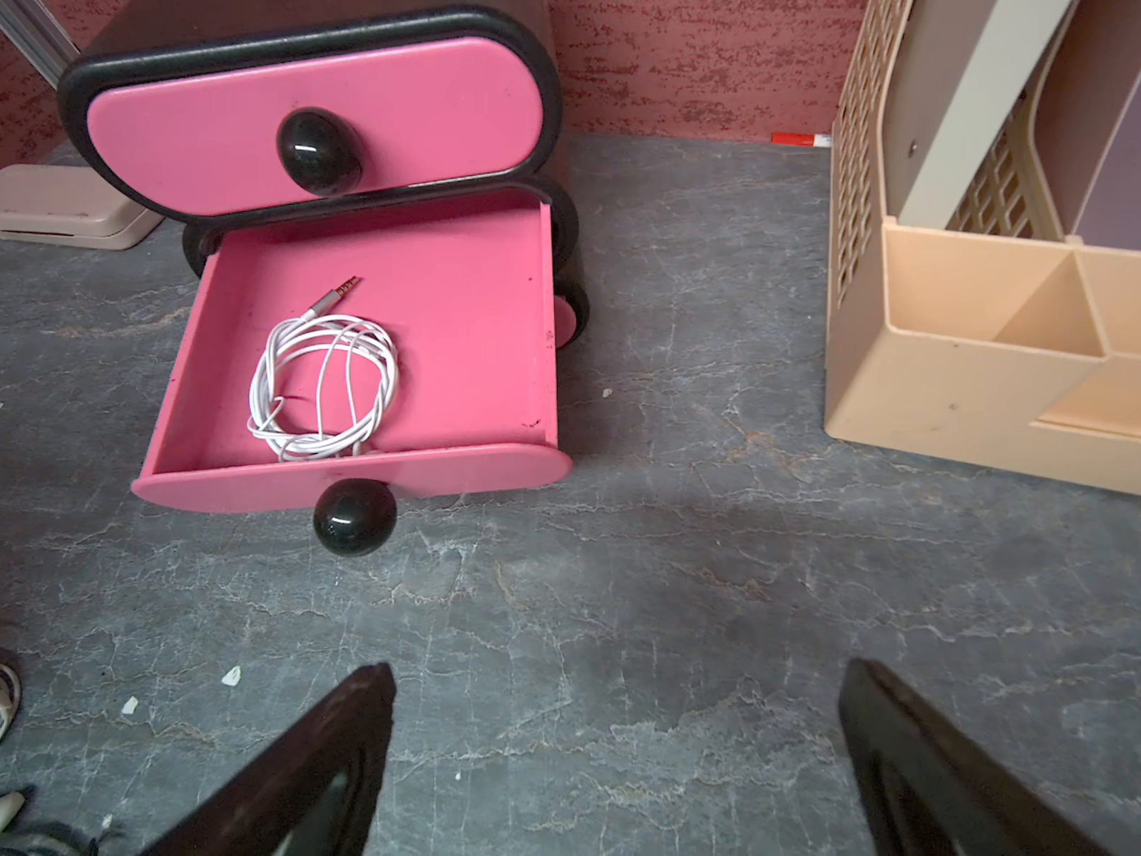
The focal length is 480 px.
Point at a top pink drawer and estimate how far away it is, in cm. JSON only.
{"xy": [441, 105], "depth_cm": 19.8}
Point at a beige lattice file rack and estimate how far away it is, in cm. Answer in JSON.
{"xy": [1068, 361], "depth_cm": 19.4}
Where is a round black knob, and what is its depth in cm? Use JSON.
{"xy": [355, 509], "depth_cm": 18.8}
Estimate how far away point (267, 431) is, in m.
0.222
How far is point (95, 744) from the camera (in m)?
0.227
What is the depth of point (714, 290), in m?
0.352
